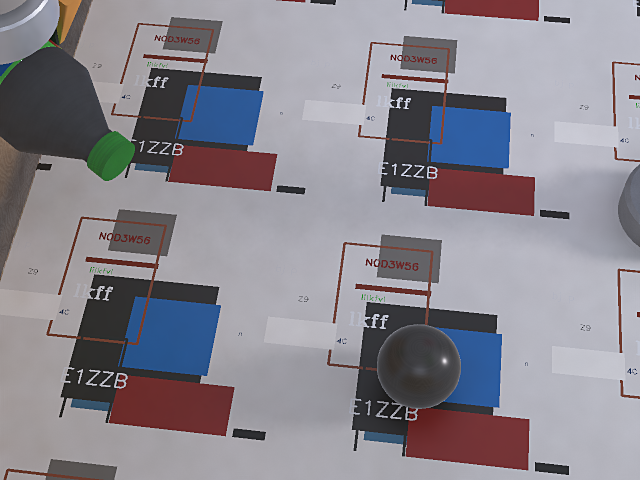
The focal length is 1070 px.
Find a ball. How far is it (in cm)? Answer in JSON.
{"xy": [418, 366], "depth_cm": 81.4}
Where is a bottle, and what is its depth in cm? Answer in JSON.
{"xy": [59, 112], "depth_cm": 66.7}
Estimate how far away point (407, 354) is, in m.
0.818
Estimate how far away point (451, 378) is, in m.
0.824
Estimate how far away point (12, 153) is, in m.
1.006
